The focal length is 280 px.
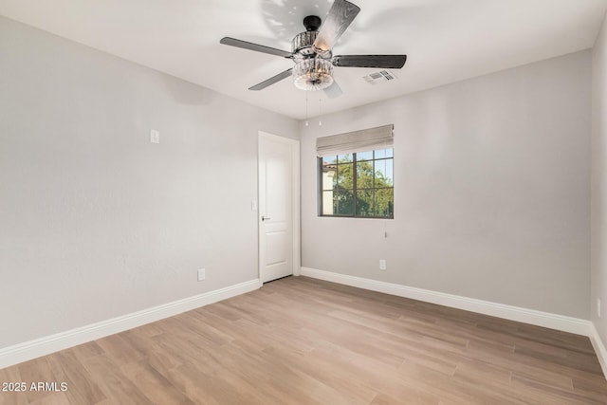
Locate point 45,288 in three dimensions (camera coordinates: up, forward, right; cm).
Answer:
(-69, 224, -207)

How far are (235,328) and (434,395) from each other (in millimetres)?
1734

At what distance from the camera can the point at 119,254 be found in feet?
8.64

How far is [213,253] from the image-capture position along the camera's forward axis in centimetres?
341

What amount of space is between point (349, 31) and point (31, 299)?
3258 mm

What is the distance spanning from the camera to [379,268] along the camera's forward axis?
3.75m

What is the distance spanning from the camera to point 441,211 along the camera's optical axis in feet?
10.7

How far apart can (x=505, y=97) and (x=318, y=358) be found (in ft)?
10.1

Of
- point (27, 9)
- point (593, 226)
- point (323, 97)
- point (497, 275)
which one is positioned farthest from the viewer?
point (323, 97)

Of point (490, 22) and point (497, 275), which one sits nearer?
point (490, 22)

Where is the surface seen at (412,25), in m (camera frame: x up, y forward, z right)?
(1.37, 2.15, 0.84)

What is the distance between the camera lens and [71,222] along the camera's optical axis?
2.37m

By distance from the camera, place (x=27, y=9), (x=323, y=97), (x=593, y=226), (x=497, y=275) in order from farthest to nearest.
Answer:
(x=323, y=97) > (x=497, y=275) > (x=593, y=226) > (x=27, y=9)

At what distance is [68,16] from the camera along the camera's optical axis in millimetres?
2076

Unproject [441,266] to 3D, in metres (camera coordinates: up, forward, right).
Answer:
(-0.75, 3.25, 1.61)

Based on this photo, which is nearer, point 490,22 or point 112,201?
point 490,22

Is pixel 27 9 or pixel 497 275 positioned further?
pixel 497 275

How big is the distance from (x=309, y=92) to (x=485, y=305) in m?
3.12

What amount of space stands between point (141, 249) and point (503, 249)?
367 centimetres

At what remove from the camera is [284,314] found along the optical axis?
3.00 meters

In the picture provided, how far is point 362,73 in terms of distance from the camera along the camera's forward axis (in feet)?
9.53

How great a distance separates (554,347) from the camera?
2.29 metres

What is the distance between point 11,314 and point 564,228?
183 inches
